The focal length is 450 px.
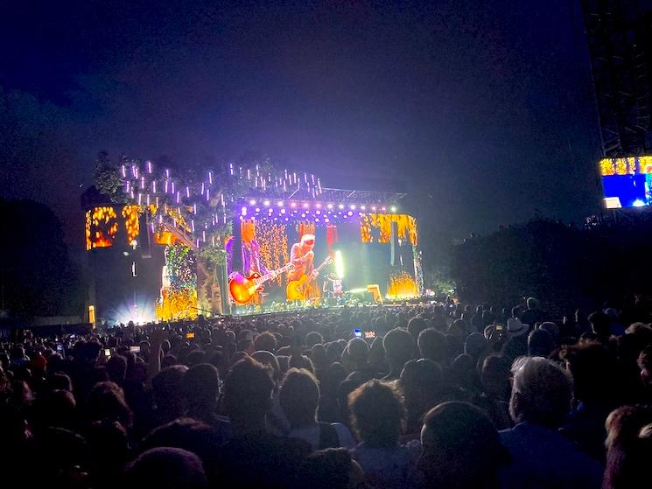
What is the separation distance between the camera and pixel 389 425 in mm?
2895

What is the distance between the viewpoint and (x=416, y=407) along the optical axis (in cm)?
372

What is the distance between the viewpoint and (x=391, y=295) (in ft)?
127

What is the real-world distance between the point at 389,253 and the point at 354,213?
500cm

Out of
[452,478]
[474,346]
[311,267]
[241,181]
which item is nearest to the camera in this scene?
[452,478]

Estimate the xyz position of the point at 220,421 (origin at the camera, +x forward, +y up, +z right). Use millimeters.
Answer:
(3535, -1374, -816)

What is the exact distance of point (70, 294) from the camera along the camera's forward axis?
39.6 meters

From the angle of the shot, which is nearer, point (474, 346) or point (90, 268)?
point (474, 346)

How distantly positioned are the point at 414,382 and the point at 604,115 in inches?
671

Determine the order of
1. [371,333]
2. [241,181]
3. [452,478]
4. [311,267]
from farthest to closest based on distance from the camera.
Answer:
[311,267] → [241,181] → [371,333] → [452,478]

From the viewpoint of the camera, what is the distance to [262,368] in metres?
3.01

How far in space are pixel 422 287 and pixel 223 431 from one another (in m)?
38.9

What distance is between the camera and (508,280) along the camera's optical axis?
1819cm

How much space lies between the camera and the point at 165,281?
38125mm

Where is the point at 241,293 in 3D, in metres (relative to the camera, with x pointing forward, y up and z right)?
(31.88, -3.43, -5.95)

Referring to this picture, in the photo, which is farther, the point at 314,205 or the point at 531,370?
the point at 314,205

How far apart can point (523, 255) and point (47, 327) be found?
22.8 meters

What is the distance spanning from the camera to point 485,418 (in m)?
2.18

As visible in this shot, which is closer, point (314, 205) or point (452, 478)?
point (452, 478)

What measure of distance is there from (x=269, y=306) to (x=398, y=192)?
14.5 meters

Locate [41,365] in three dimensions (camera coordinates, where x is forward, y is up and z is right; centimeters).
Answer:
(679, -180, -424)

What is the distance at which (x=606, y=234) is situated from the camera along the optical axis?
1619 cm

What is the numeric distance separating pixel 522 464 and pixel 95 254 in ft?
136
